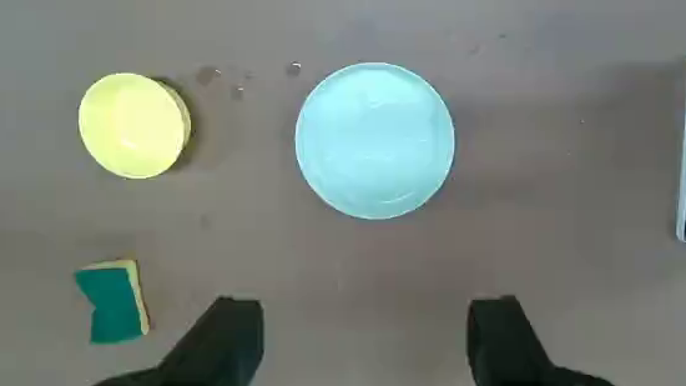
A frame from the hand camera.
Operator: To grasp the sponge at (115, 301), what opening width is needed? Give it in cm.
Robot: 7.0 cm
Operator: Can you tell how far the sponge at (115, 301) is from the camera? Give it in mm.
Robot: 617 mm
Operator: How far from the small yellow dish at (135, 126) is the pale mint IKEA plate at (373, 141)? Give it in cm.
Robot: 28.2 cm
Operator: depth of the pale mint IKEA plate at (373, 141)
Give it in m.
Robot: 0.570 m
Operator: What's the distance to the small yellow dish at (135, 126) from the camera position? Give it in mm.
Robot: 567 mm
